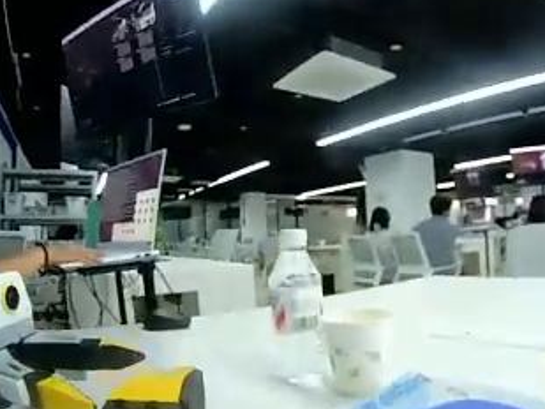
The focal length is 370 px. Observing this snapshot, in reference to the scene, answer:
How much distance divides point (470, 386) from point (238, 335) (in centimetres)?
44.0

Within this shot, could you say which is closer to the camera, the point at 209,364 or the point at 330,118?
the point at 209,364

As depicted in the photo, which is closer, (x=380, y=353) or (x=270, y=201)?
(x=380, y=353)

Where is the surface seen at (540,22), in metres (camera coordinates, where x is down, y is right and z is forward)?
(-1.823, 2.429, 2.597)

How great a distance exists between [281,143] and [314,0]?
3032 mm

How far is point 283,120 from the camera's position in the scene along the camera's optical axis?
17.799 feet

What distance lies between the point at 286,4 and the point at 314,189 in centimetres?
314.0

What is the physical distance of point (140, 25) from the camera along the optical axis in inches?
34.81

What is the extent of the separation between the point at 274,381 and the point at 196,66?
0.727 metres

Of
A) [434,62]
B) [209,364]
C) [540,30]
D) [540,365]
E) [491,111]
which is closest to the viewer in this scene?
[540,365]

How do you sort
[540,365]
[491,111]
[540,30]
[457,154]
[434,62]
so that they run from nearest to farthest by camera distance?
[540,365], [540,30], [434,62], [491,111], [457,154]

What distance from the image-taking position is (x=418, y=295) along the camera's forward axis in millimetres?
911

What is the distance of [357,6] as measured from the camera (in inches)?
113.33

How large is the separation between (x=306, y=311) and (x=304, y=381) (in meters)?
0.089

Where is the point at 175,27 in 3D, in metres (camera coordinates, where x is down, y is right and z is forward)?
(-0.431, -0.266, 0.846)

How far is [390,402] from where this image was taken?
0.296m

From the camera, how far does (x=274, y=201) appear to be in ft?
18.445

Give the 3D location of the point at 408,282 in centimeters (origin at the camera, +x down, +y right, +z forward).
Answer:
(25.7, 43.2, 113.6)

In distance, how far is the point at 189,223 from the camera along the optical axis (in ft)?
18.082

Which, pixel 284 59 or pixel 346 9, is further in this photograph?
pixel 284 59

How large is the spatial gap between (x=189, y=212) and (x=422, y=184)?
3481 mm

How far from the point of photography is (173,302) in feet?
7.138

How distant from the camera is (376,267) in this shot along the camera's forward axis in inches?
142.34
